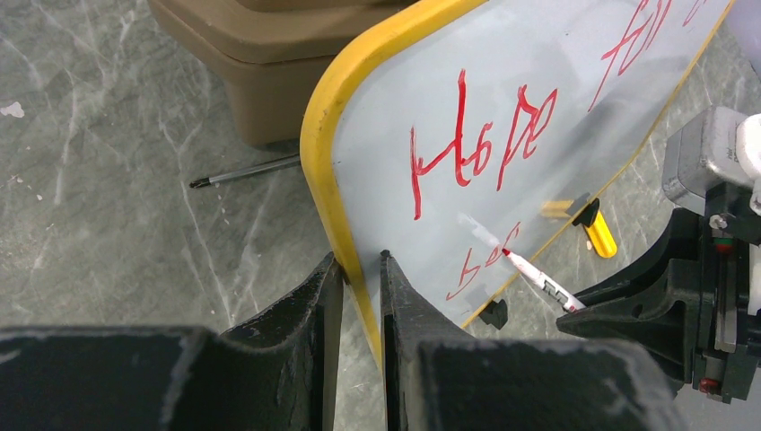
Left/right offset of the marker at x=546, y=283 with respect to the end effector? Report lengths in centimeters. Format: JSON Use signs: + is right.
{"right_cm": 12.0}
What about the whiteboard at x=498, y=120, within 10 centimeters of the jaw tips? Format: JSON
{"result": true}
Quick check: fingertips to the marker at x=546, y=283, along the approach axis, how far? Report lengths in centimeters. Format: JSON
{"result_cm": 5.3}
